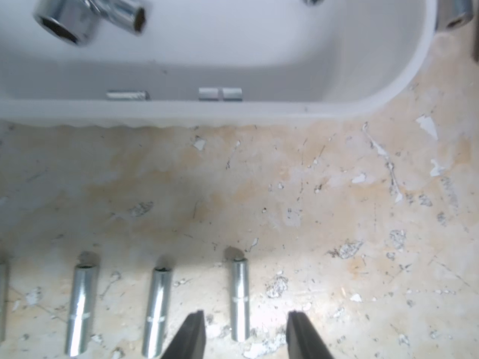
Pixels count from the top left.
In the camera view, does sliding the stubby chrome socket located at (84, 271) toward the slim socket located at (157, 310) mean moving it left or right?
Options: right | left
right
Would a gripper entering from the left border of the photo reach the slim socket located at (157, 310) sooner than one entering from the right border?
Options: no | yes
yes
Reading the photo left to right like a line of English text, do you come to the stubby chrome socket located at (84, 271) after or before the photo's centre?
Options: after | before
before
